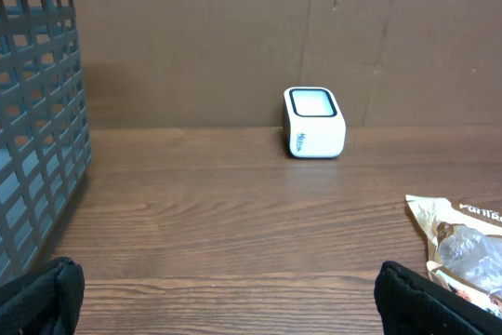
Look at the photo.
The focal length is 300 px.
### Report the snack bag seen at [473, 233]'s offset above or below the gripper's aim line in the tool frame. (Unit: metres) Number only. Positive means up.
-0.114

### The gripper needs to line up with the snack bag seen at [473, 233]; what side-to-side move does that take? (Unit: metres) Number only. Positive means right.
+0.244

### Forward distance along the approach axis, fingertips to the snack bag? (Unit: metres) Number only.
0.165

